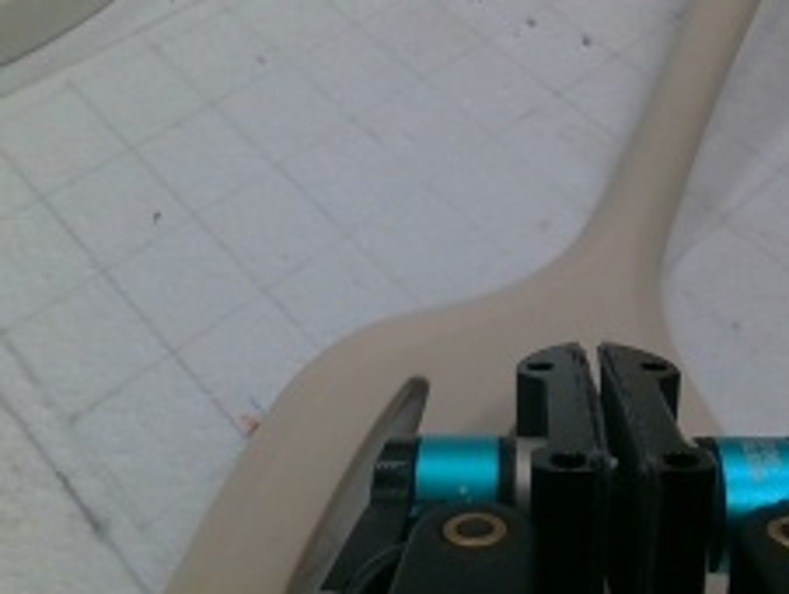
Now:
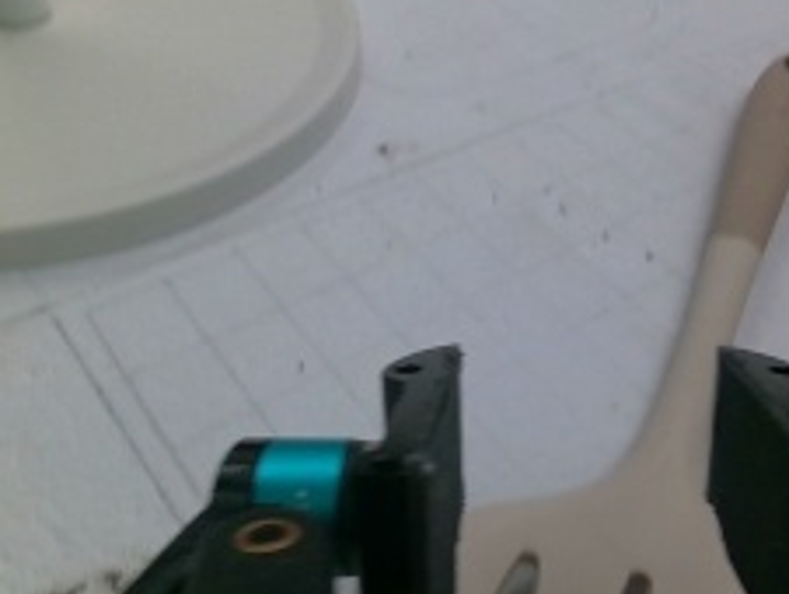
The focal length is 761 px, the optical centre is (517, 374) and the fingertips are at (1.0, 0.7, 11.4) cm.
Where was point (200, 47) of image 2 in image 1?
out of view
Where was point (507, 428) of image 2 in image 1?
[413, 262]
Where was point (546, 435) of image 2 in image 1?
[461, 267]
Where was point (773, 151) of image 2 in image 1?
out of view
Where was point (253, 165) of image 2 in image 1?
out of view
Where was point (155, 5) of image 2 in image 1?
out of view
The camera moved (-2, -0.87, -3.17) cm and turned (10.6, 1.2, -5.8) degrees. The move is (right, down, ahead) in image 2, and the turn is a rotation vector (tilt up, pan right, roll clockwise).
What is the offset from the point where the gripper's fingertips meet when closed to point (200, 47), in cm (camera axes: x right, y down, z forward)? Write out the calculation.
Same point in image 1: out of view, so can't triangulate
Depth ~ 24.3 cm
Right of the camera = (x - centre x) * depth / focal length = (200 - 517) * 24.3 / 761 = -10.1 cm
Down from the camera = (y - centre y) * depth / focal length = (47 - 374) * 24.3 / 761 = -10.4 cm
From the fingertips = (right, down, depth) - fingertips = (-10.1, -10.4, 24.3) - (1.0, 0.7, 11.4) = (-11.1, -11.1, 12.9) cm
Is that point where the fingertips would close? no
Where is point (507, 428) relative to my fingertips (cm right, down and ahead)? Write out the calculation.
Same point in image 1: (413, 262)
Lens distortion: small
Corrected for the turn = (413, 262) rotated by (-10.6, -1.2, 5.8) degrees = (403, 393)
Parallax in x = 403 - 507 = -104 px
Pixels from centre = 403 - 517 = -114 px
Depth = (focal length * move right - pixels from centre * move ahead) / parallax = (761 * (-2) - (-114) * (-3.17)) / (-104) = (-1522 - 361.38) / (-104) = -1883.38 / (-104) = 18.1 cm
Right of the camera = (x - centre x) * depth / focal length = (507 - 517) * 18.1 / 761 = -0.2 cm
Down from the camera = (y - centre y) * depth / focal length = (428 - 374) * 18.1 / 761 = 1.3 cm
From the fingertips = (right, down, depth) - fingertips = (-0.2, 1.3, 18.1) - (1.0, 0.7, 11.4) = (-1.2, 0.6, 6.7) cm
Is that point where the fingertips would close? no
